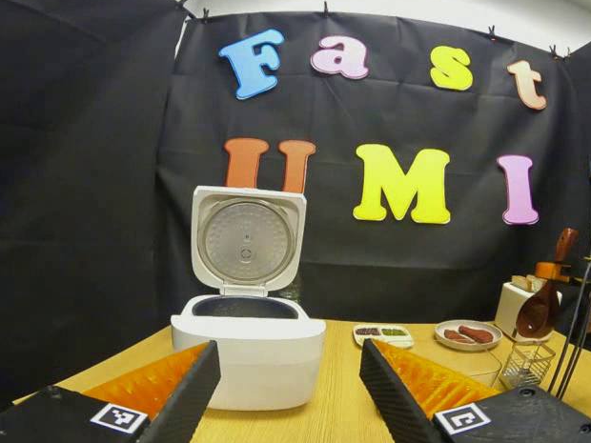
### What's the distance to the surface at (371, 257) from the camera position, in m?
0.94 meters.

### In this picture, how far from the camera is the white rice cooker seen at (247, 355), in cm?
Roughly 34 centimeters from the viewpoint.

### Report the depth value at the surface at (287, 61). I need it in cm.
Depth: 98 centimeters.

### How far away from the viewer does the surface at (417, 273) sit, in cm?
That's 92 centimeters.

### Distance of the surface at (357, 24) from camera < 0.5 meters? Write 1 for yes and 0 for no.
0

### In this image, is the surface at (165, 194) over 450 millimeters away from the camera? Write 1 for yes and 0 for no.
1

